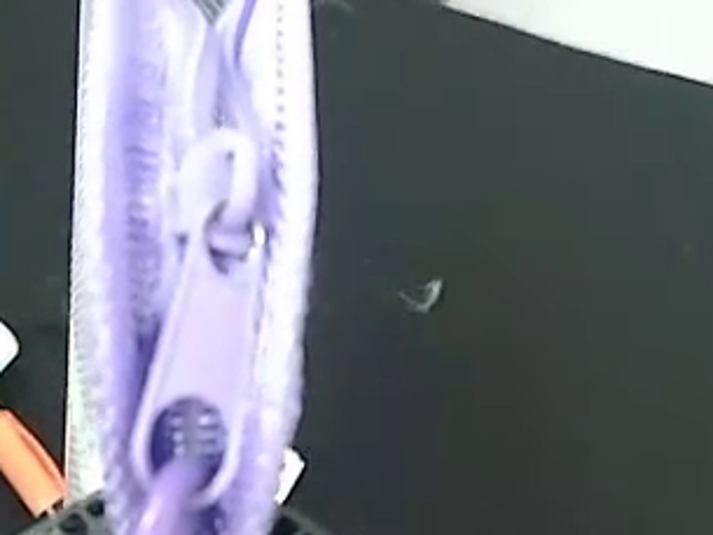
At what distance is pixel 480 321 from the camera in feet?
1.514

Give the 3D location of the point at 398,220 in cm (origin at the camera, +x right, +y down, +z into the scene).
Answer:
(1.8, -2.0, 47.0)

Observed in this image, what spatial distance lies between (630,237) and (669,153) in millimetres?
62

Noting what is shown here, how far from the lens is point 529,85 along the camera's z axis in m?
0.539

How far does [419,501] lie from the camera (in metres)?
0.410

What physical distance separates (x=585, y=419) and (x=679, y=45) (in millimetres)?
414

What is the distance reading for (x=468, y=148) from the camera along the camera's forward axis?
504mm

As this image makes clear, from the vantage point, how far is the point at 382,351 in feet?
1.428

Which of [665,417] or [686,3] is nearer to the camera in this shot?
[665,417]

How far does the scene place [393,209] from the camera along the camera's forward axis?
0.472m

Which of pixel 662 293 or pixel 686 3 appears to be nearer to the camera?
pixel 662 293

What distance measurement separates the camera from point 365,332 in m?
0.437

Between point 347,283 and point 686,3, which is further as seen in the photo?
point 686,3

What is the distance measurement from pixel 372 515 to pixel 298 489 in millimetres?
31

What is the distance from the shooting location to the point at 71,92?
1.437ft

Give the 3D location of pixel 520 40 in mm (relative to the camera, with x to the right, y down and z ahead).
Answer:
(80, -112, 550)

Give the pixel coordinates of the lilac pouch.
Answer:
(171, 139)

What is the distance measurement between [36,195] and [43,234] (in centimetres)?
1.8
